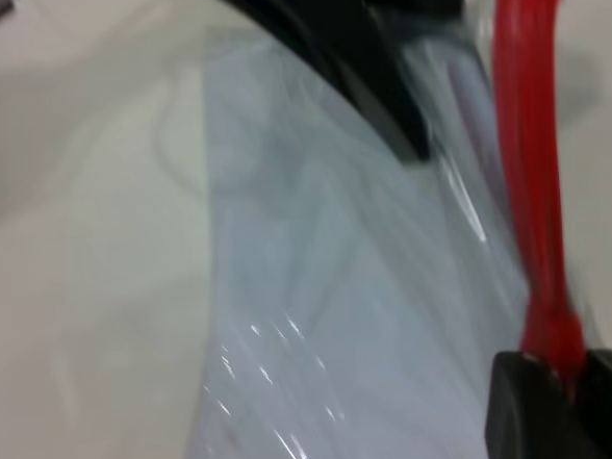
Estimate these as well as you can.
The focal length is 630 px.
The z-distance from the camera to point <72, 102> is 41 centimeters.
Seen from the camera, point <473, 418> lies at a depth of 27 centimeters.
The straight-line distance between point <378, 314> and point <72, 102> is 25 centimeters.
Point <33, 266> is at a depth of 38 centimeters.
